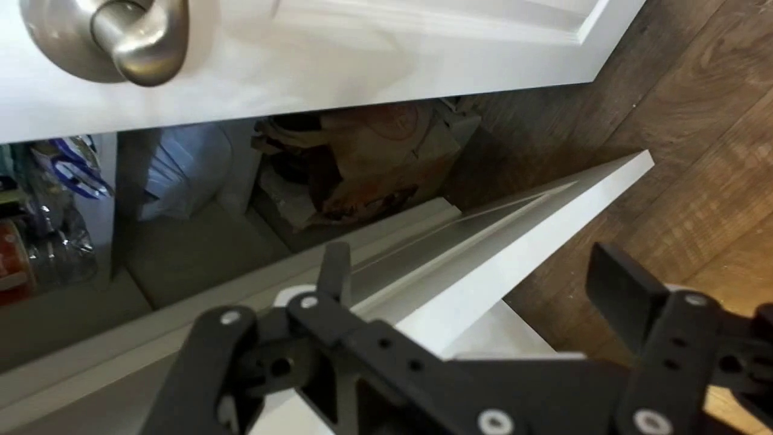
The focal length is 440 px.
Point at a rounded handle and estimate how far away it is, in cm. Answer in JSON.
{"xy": [141, 35], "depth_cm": 18.7}
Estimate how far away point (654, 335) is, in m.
0.10
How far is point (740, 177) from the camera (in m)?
0.84
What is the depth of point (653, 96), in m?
0.89
